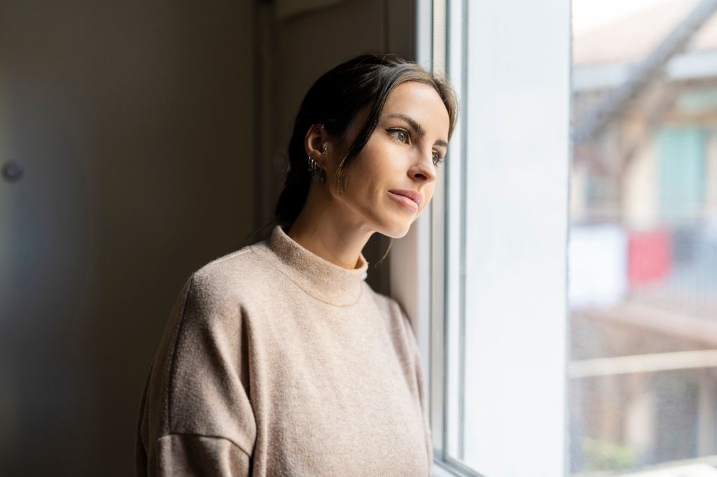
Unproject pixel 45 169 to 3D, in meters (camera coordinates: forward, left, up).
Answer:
(1.21, 0.56, 0.12)

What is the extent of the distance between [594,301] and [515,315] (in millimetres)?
2414

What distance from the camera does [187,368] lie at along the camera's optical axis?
2.49ft

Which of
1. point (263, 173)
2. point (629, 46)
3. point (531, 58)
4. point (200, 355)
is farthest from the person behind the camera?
point (629, 46)

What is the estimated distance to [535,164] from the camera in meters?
1.09

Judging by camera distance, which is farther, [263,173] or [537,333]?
[263,173]

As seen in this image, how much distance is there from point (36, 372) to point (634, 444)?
1.58 metres

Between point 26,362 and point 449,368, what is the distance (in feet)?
2.48

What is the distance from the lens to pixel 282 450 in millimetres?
791

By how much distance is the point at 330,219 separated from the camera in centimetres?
89

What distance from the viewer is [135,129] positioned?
4.21ft

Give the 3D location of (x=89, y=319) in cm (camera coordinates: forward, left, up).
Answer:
(126, 51, -15)

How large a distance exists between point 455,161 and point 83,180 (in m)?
0.68

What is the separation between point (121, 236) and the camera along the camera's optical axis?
1.29m

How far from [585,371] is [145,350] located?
2.91 ft

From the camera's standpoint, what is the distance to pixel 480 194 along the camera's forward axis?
1.10m

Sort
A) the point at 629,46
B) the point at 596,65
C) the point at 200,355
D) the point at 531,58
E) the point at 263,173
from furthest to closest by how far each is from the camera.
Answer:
the point at 596,65, the point at 629,46, the point at 263,173, the point at 531,58, the point at 200,355

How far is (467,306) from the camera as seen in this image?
1.10m

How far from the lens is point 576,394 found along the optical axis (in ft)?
4.55

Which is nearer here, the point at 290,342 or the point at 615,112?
the point at 290,342

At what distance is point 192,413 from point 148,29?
0.84 metres

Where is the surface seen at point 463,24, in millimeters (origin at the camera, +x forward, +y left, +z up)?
(1060, -165, 339)

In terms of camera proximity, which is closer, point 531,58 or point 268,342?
point 268,342
